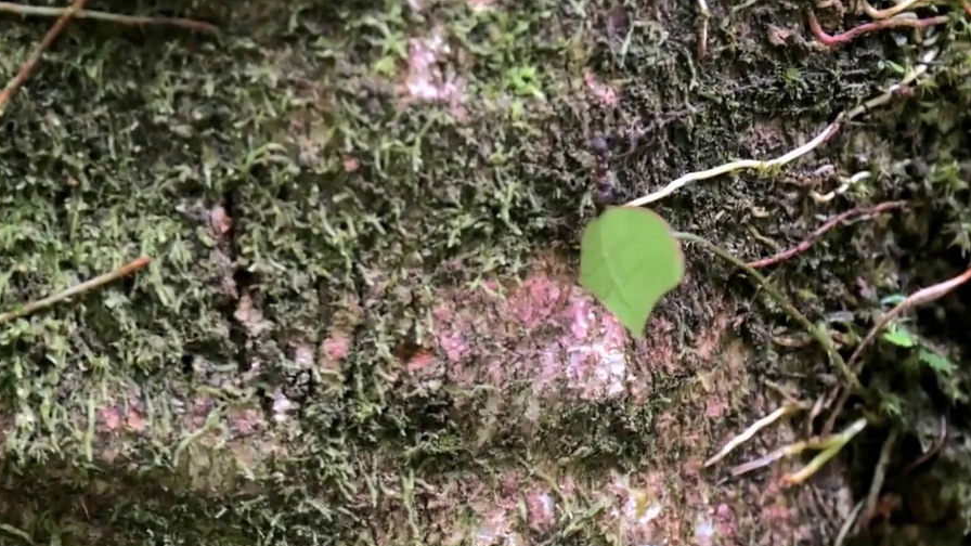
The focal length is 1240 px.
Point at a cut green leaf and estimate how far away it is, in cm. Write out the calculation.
Location: (630, 263)
Edge pixels: (624, 207), (637, 337)
Apparent span = sqrt((637 - 624)^2 + (337 - 207)^2) = 131 px
Real span ≈ 1.4 cm
Depth = focal length * real span / apparent span = 1240 * 1.4 / 131 = 13.3 cm
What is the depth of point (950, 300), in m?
0.172
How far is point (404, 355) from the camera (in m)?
0.135
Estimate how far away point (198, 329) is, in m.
0.133
